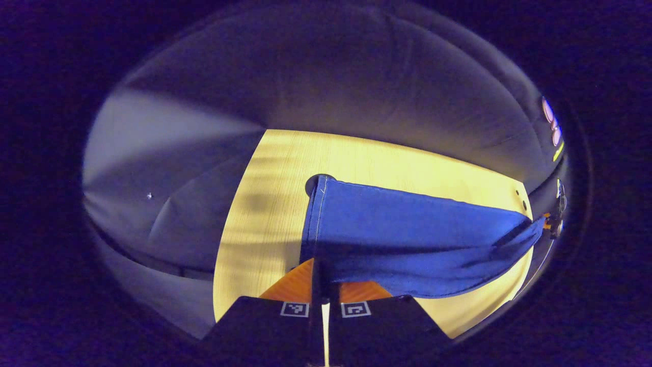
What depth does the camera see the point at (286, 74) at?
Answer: 6.1 in
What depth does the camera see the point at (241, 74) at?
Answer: 5.6 in
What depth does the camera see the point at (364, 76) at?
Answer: 5.9 in
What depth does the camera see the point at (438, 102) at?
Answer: 6.5 in
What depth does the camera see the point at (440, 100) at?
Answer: 6.3 in
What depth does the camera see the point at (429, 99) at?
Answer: 6.5 in
